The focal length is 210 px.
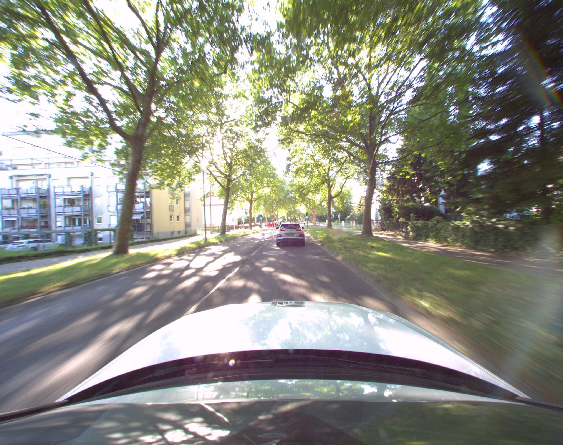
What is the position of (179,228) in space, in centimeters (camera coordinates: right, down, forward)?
(-1832, 118, 3655)

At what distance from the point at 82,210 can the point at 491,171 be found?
140 feet

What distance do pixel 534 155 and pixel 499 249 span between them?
572cm

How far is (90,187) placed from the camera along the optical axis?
29.9m

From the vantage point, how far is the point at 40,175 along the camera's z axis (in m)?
30.0

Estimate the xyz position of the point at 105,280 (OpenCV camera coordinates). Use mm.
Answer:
(-5003, 1640, 5870)

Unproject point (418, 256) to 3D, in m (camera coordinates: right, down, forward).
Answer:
(4.91, 1.28, 7.74)

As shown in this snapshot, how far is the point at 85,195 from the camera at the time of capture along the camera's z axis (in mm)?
29672

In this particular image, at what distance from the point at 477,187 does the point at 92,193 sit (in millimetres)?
42137

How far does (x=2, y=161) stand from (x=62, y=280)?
46887 mm

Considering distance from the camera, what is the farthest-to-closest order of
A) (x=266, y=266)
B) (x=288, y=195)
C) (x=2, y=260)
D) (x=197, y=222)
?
(x=288, y=195) → (x=197, y=222) → (x=2, y=260) → (x=266, y=266)

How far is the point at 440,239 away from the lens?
15337 millimetres

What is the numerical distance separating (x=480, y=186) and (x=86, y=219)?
4688 cm

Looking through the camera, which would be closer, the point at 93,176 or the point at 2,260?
the point at 2,260

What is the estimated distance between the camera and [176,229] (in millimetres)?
35449

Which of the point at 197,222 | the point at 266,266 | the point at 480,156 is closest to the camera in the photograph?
the point at 266,266

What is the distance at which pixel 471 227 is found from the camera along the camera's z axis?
503 inches

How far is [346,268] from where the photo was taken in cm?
668

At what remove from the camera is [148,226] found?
95.6 feet

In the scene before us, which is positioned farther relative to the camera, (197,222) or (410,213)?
(197,222)

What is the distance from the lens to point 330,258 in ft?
28.9

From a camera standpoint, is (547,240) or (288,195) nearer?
(547,240)

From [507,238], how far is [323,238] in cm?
1003
